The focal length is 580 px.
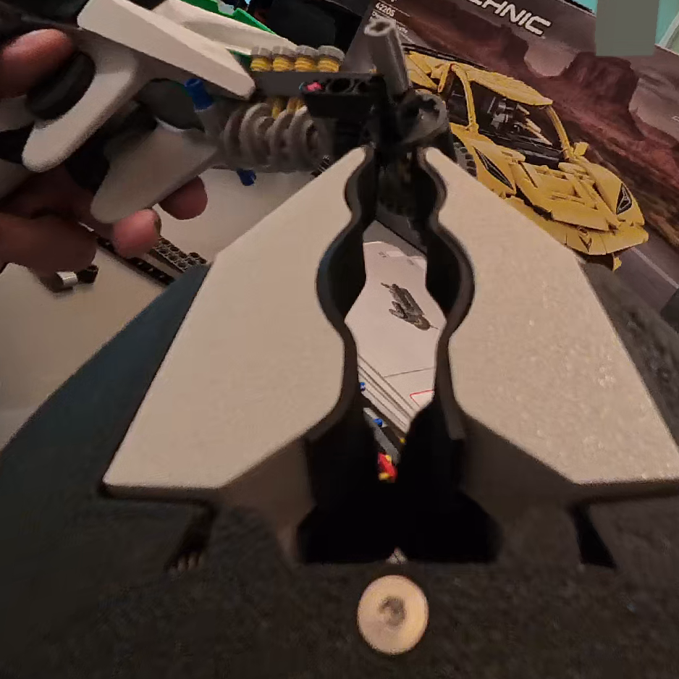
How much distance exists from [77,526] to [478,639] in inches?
1.63

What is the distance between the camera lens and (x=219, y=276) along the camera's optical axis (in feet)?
0.31

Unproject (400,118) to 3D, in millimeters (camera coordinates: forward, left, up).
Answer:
(129, -14, 52)

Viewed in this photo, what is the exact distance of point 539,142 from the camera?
471 millimetres

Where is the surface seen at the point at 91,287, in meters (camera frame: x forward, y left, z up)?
(0.339, 0.135, 0.033)

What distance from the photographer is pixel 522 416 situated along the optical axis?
7.2 cm

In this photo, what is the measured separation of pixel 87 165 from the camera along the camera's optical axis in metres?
0.22

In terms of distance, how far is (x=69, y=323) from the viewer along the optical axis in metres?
0.31

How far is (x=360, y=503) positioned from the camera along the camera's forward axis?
283 mm

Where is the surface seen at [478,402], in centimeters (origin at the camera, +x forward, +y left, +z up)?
(7.4, -1.8, -0.7)

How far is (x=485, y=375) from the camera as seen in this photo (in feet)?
0.25

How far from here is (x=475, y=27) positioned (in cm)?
47.2

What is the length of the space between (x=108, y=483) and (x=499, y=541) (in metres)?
0.24

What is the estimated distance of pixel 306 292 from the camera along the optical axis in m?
0.09
